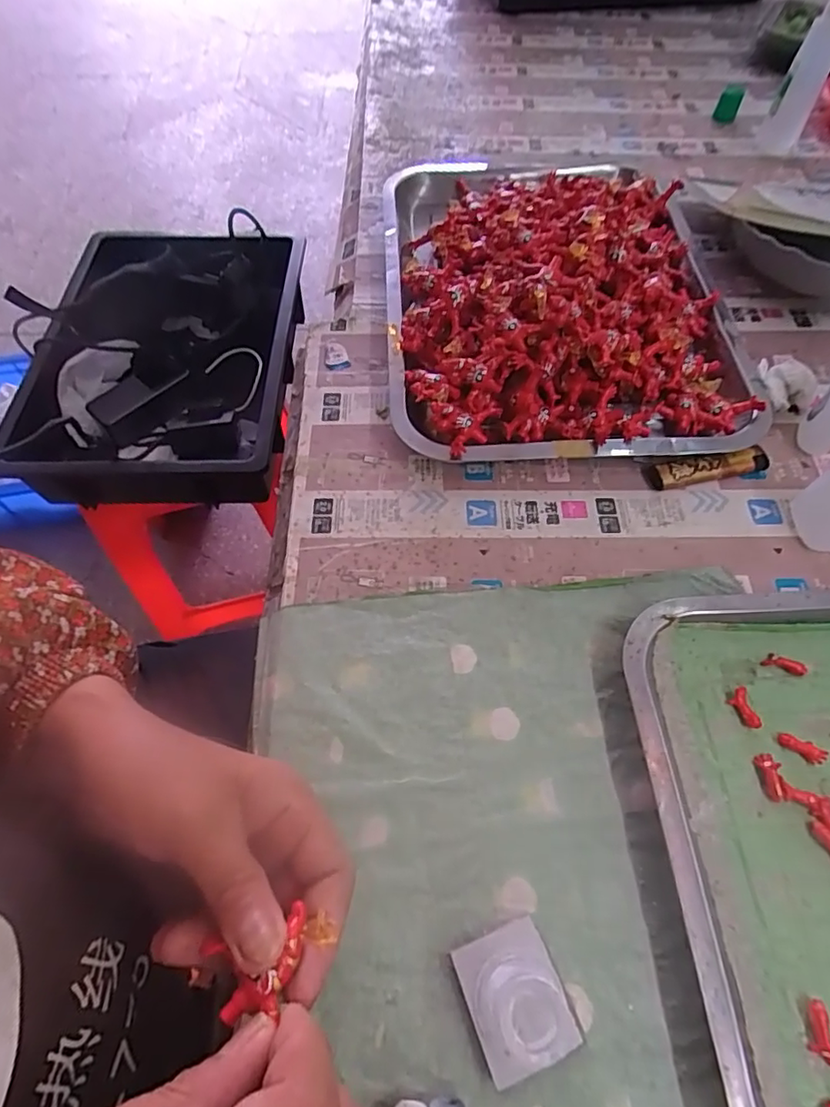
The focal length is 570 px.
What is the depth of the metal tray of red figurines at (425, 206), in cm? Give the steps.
Opposite edges: (388, 411), (773, 413)
Real size ≈ 30.2 cm
Size in pixels = √((773 − 388)² + (413 − 411)²) = 385 px
Distance = focal length × real size / size in pixels = 570 × 30.2 / 385 = 44.7 cm
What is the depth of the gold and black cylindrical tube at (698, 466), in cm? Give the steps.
Opposite edges: (645, 479), (768, 458)
Real size ≈ 8.5 cm
Size in pixels = √((768 − 645)² + (479 − 458)²) = 125 px
Distance = focal length × real size / size in pixels = 570 × 8.5 / 125 = 38.8 cm
